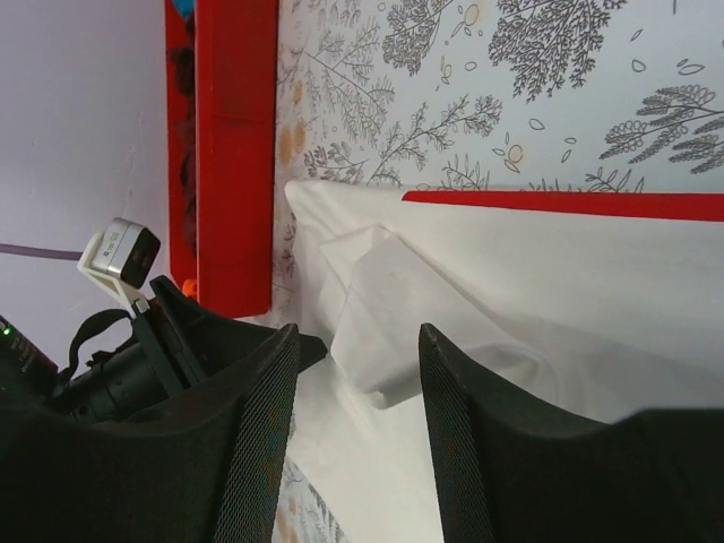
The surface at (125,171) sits 626 millimetres from the camera.
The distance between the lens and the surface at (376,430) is 290 millimetres.
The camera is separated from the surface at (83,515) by 42 millimetres.
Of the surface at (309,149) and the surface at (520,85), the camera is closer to the surface at (520,85).
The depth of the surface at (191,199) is 495 millimetres.
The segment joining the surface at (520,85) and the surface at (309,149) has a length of 226 millimetres.
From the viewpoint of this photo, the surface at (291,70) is 404 millimetres away.
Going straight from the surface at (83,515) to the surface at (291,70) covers 421 millimetres.
